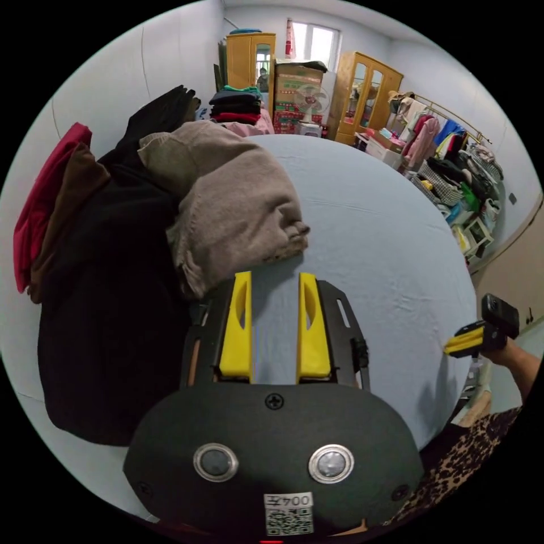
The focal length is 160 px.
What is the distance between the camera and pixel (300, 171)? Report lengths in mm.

About 441 mm

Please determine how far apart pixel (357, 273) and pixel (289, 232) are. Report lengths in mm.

About 162 mm

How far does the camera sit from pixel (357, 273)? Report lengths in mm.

About 291 mm

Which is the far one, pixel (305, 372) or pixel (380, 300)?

Pixel (380, 300)

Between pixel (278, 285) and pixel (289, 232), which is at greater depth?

Pixel (278, 285)

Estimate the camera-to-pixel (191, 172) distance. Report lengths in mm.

About 239 mm

